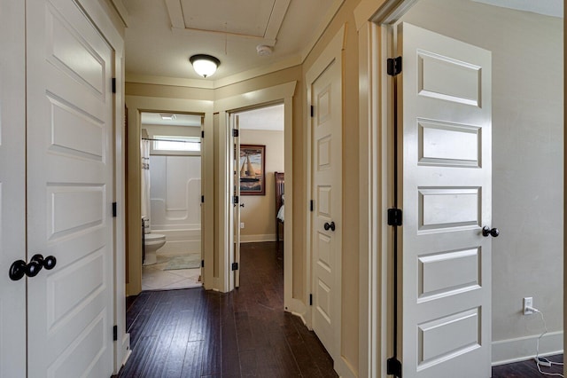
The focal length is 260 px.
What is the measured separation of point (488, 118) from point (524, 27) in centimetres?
90

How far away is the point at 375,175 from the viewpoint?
1346 mm

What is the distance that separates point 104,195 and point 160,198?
3787mm

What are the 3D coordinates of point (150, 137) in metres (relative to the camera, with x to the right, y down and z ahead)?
(-2.57, -1.00, 5.01)

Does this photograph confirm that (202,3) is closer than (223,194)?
Yes

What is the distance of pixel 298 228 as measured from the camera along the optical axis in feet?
8.07

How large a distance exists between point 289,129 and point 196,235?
3281 mm

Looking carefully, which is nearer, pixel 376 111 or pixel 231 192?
pixel 376 111

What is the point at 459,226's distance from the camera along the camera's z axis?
59.4 inches

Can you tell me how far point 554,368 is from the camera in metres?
1.75

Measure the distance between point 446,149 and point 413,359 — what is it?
3.71ft

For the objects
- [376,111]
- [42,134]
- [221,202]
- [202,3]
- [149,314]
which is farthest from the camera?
[221,202]

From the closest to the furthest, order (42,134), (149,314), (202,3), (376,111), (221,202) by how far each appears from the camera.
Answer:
(42,134) → (376,111) → (202,3) → (149,314) → (221,202)

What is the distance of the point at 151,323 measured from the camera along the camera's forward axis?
7.47 ft

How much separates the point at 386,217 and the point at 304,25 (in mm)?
1618

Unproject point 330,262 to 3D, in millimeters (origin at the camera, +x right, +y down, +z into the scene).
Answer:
(339, 522, 1855)

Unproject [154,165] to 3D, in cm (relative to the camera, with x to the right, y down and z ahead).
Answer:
(-255, -46, 513)

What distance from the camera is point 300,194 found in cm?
244

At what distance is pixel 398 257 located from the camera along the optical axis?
1.35 metres

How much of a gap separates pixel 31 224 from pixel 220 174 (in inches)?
81.6

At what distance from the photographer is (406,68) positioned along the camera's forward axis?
1.33m

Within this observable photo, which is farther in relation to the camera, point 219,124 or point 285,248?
point 219,124

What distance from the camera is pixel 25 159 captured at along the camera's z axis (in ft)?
3.05
